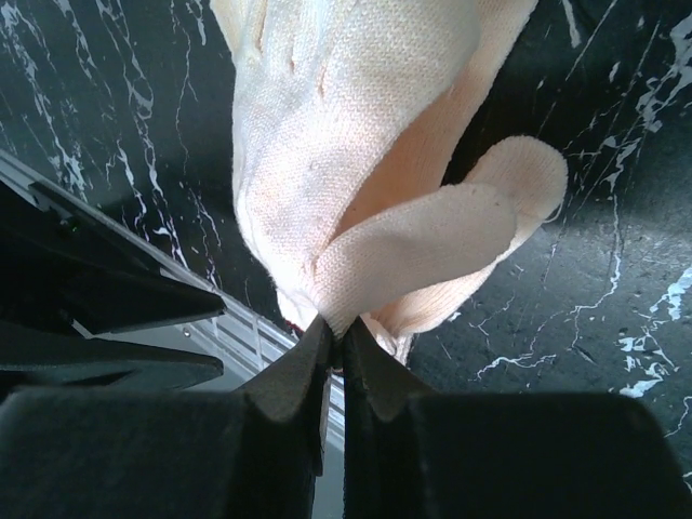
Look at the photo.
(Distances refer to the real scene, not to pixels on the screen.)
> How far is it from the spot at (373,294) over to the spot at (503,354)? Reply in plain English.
The real-world distance between the spot at (373,294) and the spot at (503,354) is approximately 96 millimetres.
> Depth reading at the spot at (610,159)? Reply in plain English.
The distance between the lens and the spot at (610,159) is 127 millimetres.
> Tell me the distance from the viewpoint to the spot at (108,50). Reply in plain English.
The distance from the camera to the spot at (108,50) is 248 millimetres.
